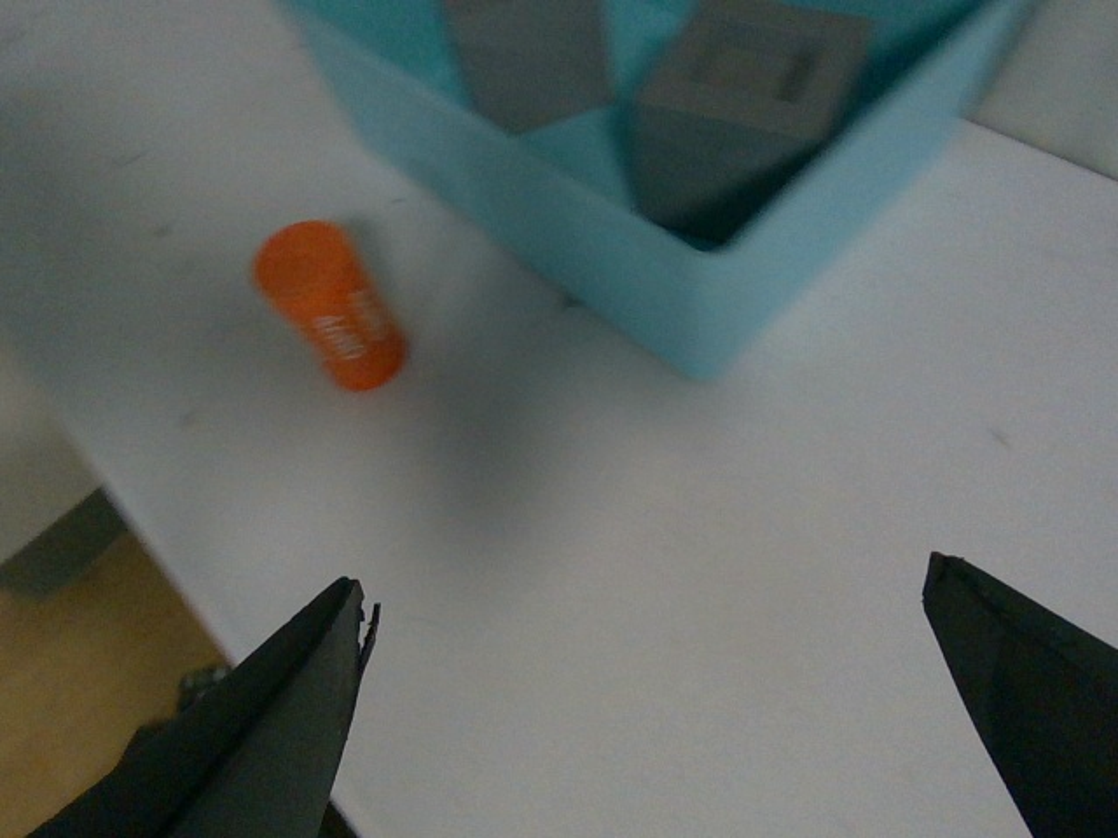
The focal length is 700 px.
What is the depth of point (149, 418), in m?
0.38
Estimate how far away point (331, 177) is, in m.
0.46
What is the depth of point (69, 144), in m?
0.51
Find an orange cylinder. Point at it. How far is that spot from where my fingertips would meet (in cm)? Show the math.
Where the fingertips would meet: pixel (614, 583), depth ≈ 10.0 cm
Orange cylinder: pixel (308, 271), depth ≈ 30.2 cm
Ahead = object depth - fingertip depth = 30.2 - 10.0 = 20.2 cm
Right of the fingertips ≈ -11.7 cm
Down from the fingertips ≈ -9.0 cm
Straight-line distance = √(ahead² + right² + down²) = √(20.2² + (-11.7)² + (-9.0)²) = 25.0 cm
